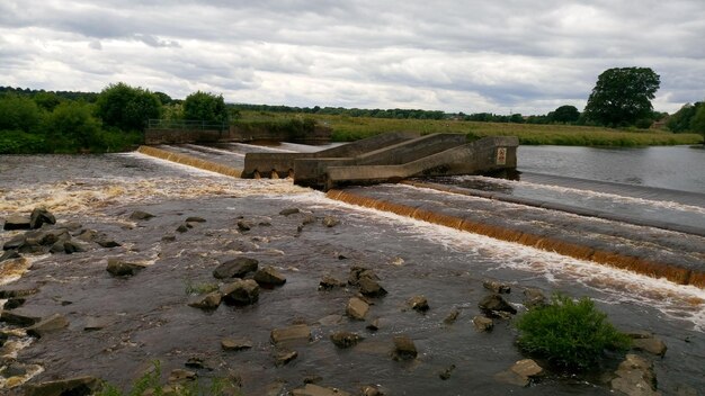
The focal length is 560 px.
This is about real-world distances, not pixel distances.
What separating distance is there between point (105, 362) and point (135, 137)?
40.9 m

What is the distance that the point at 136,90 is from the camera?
1955 inches

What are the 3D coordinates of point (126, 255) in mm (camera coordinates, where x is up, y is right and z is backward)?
(-1420, -5529, -13766)

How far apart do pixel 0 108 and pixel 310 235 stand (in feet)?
124

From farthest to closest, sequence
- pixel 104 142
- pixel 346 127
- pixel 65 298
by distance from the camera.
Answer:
pixel 346 127 → pixel 104 142 → pixel 65 298

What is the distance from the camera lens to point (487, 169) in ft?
97.7

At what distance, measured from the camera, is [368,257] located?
46.0 ft

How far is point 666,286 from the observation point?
11617mm

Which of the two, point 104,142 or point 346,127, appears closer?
point 104,142

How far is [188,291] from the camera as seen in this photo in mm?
11312

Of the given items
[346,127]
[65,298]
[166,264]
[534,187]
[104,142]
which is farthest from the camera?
[346,127]

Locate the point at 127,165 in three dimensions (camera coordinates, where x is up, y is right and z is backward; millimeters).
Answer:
(1911, -13375, -33469)

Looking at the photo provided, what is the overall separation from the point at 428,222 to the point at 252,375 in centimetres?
1081

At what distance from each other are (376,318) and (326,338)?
1.16m

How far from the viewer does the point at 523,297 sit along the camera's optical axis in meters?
11.0

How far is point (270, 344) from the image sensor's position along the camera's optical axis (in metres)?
8.98

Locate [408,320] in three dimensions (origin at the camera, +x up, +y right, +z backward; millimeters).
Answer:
(-2172, 991, -9992)

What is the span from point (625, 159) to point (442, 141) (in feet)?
78.5

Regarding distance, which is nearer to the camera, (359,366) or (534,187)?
(359,366)

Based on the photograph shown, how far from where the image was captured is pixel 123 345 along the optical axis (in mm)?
8820

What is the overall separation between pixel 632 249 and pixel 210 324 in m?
9.64

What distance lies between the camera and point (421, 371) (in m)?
8.10
